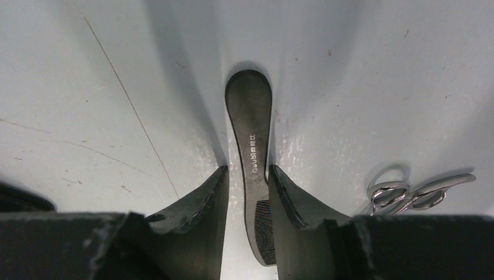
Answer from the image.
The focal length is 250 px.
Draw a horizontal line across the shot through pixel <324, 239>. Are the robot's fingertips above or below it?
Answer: Above
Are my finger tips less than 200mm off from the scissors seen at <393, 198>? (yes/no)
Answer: Yes
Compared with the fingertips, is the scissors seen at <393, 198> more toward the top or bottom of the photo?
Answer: Bottom
